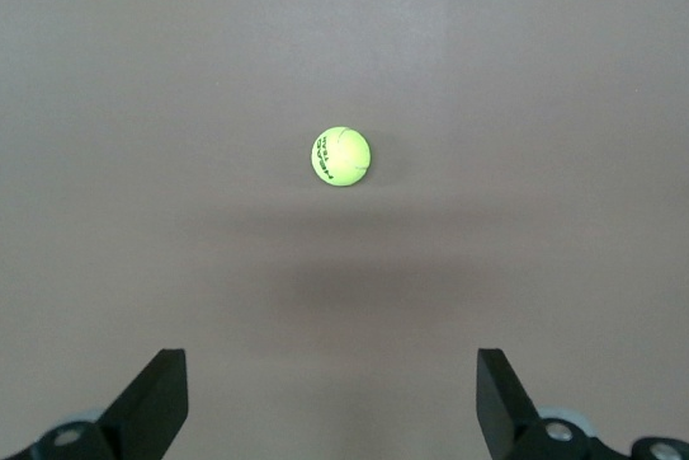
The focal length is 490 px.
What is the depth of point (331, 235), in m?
0.606
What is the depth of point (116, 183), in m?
0.604
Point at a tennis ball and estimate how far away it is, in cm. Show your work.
Location: (341, 155)
Endpoints: (340, 127), (340, 186)
Size in pixels = 186 - 127 = 59 px
Real size ≈ 6.5 cm
Distance = focal length × real size / size in pixels = 490 × 6.5 / 59 = 54.0 cm
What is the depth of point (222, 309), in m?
0.623
